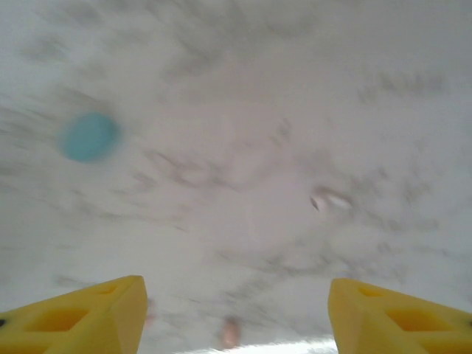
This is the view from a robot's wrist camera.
Prompt: Ignore everything else; how wide is the teal case?
Response: 5.2 cm

Prompt: Judging from the image, how far is the pink bud at (x=230, y=332) from the teal case at (x=88, y=136)?
Response: 23.6 cm

Prompt: From where this photo was taken, how far away is the pink bud?
Response: 26.5 cm

